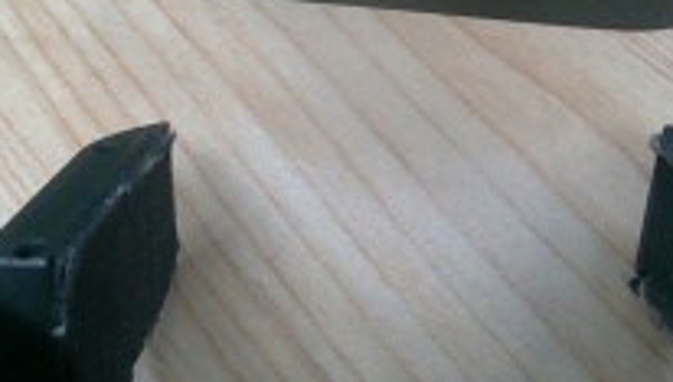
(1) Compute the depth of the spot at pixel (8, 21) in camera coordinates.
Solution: Somewhere near 0.126 meters.
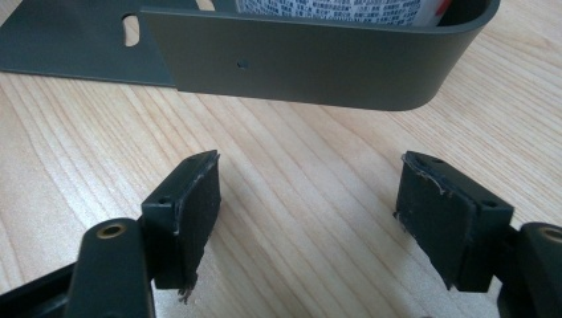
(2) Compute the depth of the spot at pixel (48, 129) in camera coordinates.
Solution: Somewhere near 0.122 meters.
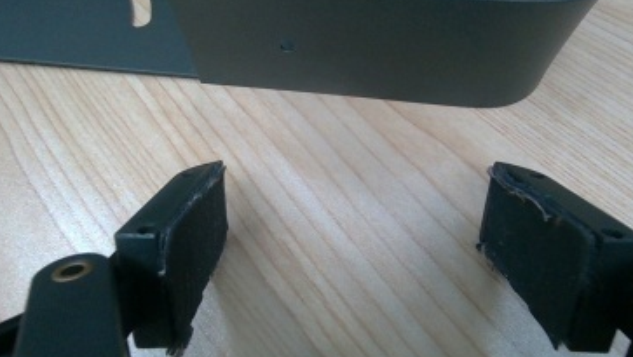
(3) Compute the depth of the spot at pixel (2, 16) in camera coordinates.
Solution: Somewhere near 0.146 meters.
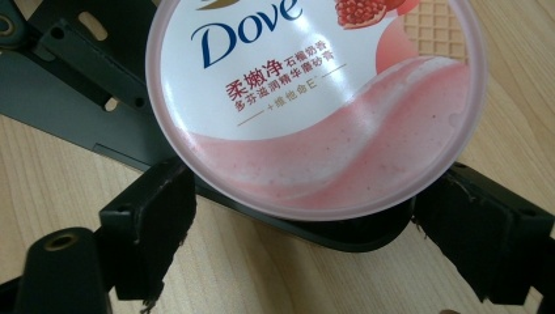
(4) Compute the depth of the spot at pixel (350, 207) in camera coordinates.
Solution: Somewhere near 0.070 meters.
